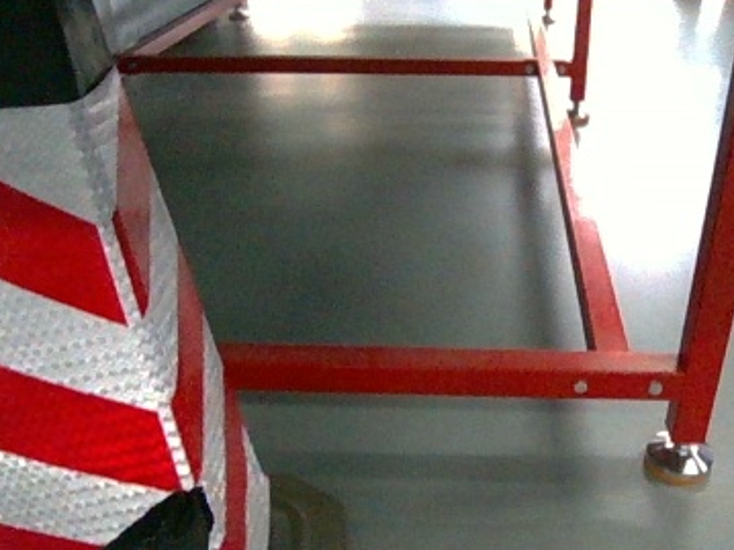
* **the point at 532,407 observed depth:** 0.99 m.
* **the point at 708,381 range from camera:** 0.82 m.
* **nearer item, the point at 156,272 vs the point at 610,454:** The point at 156,272.
